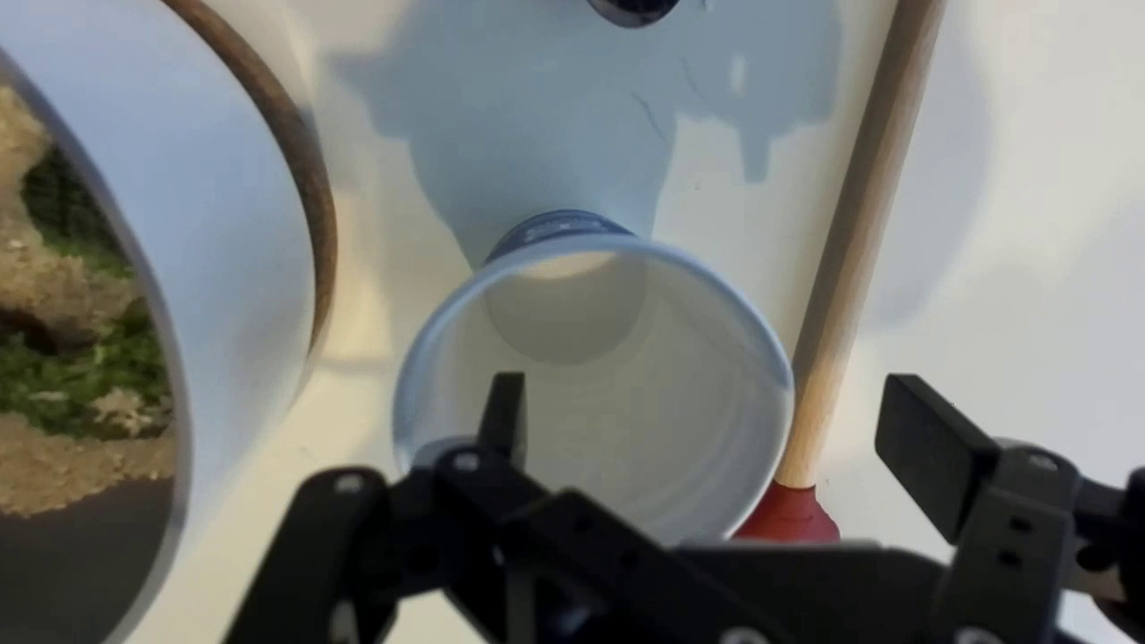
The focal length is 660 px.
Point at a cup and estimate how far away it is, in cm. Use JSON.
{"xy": [590, 309], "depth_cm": 25.5}
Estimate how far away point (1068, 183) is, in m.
0.252
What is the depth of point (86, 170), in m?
0.111
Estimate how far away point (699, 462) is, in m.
0.187
